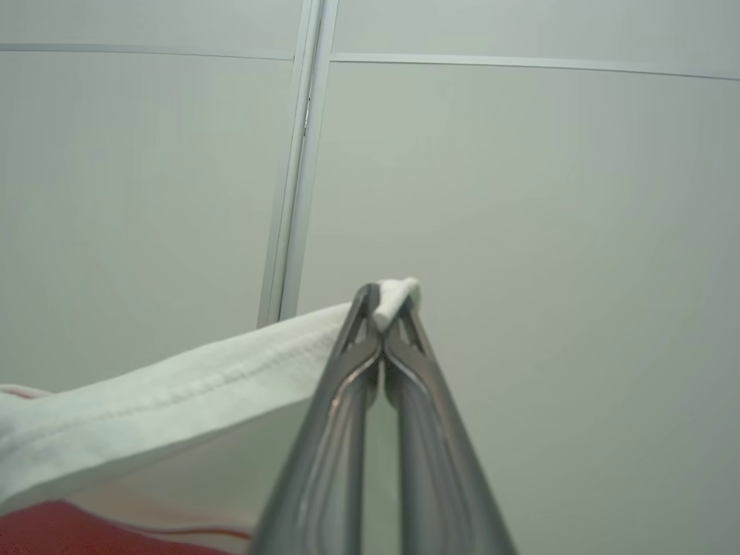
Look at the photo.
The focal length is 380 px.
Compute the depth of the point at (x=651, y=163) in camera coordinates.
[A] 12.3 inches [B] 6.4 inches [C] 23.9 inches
C
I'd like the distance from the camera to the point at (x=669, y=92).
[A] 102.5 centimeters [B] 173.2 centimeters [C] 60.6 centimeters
C
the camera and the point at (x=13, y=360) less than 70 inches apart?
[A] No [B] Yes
B
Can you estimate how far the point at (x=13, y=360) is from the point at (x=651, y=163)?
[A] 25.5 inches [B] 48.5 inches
B
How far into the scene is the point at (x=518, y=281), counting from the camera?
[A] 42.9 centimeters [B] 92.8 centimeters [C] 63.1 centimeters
C
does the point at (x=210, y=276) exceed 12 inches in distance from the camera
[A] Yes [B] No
A
